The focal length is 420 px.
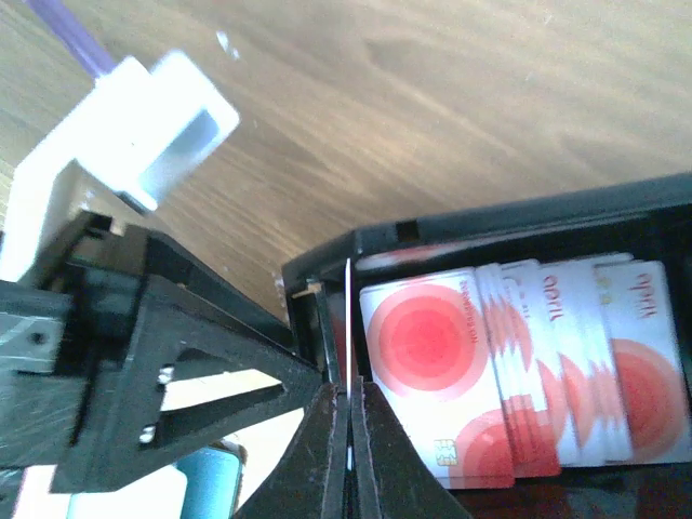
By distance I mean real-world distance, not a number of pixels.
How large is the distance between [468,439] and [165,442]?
0.120 metres

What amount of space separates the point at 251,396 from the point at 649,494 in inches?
6.43

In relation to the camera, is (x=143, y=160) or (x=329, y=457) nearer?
(x=329, y=457)

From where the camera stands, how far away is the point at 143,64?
24.2cm

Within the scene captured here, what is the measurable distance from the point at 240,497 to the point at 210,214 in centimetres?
14.6

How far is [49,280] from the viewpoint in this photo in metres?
0.112

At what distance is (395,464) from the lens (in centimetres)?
6.0

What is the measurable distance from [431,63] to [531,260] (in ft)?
0.370

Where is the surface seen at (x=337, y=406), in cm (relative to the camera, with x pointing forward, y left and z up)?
(8.2, 0.2, -2.8)

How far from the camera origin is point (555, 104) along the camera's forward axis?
0.678ft

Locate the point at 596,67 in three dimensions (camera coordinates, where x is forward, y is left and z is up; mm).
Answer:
(206, -122, 95)

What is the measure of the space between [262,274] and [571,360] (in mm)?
151

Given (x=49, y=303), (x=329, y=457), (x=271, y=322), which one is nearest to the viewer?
(x=329, y=457)

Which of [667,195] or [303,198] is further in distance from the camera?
[303,198]

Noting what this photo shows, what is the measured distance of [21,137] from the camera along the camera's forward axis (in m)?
0.250

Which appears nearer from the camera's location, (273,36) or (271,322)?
(271,322)

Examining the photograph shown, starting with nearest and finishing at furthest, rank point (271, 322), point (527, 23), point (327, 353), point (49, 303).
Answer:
1. point (49, 303)
2. point (327, 353)
3. point (271, 322)
4. point (527, 23)

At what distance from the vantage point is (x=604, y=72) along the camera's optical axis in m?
0.205

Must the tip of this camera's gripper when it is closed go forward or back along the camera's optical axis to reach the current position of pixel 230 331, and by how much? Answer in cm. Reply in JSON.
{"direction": "forward", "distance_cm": 4.0}

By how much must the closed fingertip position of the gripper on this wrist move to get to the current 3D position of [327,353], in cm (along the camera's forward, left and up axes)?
(7.0, 0.9, -0.3)

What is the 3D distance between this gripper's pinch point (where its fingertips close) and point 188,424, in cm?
7.9

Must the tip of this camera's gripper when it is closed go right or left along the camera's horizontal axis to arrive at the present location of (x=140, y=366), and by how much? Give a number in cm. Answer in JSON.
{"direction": "left", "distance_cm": 6.0}

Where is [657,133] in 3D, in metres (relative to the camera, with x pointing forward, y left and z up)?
(0.198, -0.147, 0.061)

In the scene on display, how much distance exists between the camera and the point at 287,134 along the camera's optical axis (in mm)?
225

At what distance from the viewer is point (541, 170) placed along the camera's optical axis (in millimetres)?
204

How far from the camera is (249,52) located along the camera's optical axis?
233mm

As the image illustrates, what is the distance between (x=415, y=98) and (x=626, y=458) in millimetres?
190
